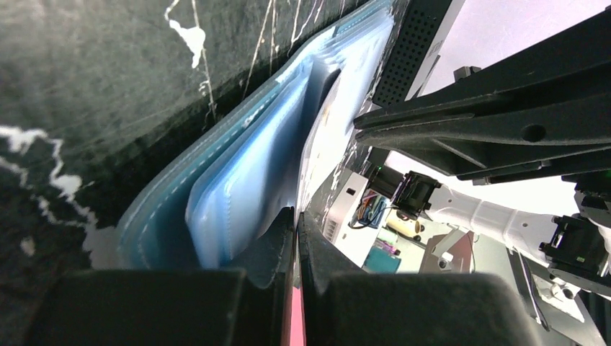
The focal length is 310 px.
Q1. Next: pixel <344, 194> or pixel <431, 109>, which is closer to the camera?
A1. Pixel <431, 109>.

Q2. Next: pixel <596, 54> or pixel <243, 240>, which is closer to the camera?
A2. Pixel <243, 240>.

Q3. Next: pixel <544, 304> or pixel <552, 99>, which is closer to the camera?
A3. Pixel <552, 99>.

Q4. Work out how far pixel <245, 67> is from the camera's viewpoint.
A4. 82mm.

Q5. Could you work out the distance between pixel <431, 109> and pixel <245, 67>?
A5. 112mm.

